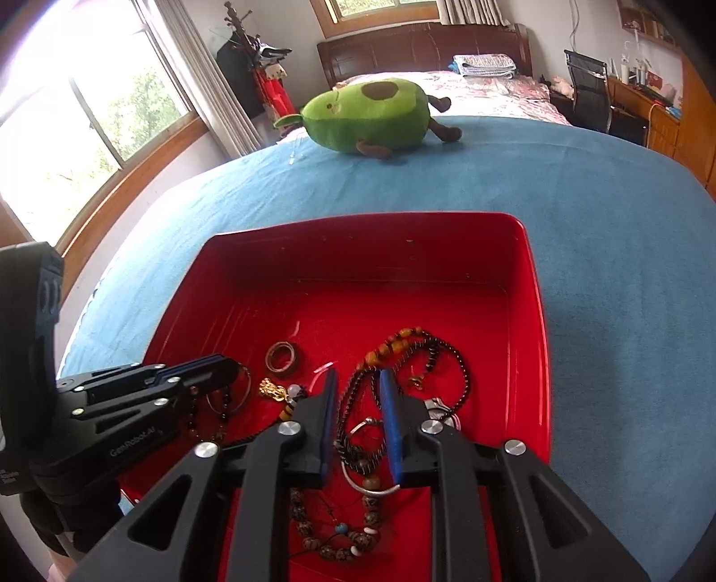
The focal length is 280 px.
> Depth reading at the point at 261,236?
about 20.5 cm
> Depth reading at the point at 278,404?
about 18.5 cm
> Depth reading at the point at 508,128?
about 31.2 cm
